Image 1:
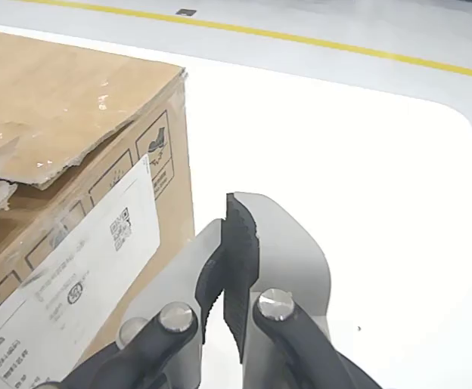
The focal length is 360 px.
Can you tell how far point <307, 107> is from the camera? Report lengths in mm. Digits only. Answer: 498
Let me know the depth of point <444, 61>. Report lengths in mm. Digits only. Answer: 2070
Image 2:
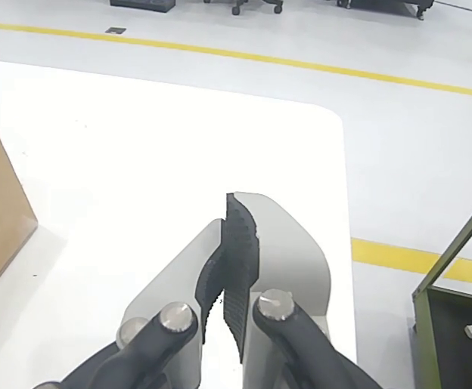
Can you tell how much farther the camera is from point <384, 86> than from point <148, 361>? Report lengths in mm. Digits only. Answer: 2024
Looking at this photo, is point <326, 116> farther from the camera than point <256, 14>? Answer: no
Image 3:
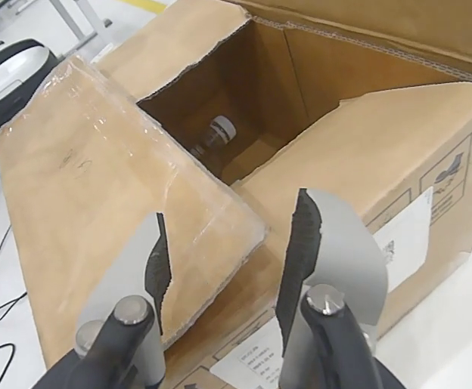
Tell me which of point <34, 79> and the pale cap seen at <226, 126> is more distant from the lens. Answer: point <34, 79>
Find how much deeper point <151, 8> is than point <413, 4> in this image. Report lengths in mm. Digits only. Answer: 2354
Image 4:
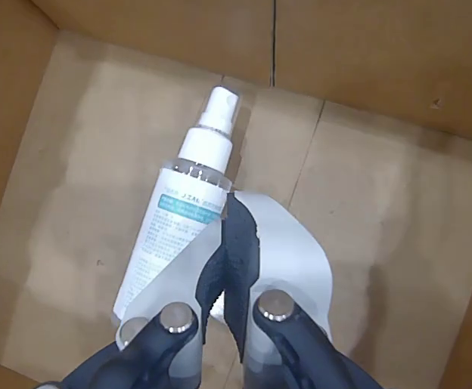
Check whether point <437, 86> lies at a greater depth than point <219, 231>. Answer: yes
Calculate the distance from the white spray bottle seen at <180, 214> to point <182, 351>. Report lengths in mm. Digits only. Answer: 106
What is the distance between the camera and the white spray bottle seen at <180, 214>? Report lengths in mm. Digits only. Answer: 181
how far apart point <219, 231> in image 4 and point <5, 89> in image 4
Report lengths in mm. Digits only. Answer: 173
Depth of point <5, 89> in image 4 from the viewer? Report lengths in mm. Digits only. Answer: 208
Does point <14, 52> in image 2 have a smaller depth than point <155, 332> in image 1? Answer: no
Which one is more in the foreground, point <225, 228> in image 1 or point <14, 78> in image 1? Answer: point <225, 228> in image 1
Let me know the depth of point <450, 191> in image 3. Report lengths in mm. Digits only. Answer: 184
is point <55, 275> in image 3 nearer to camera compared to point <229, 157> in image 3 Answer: yes
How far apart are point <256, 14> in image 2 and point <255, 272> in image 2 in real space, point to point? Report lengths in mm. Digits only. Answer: 3070
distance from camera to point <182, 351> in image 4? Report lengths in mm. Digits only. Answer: 79
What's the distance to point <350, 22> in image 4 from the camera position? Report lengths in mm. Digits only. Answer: 136
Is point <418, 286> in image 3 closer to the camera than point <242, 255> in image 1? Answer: no
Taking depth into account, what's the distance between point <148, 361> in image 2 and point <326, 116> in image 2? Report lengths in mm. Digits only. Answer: 536
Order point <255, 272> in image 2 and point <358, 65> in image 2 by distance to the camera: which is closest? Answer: point <255, 272> in image 2
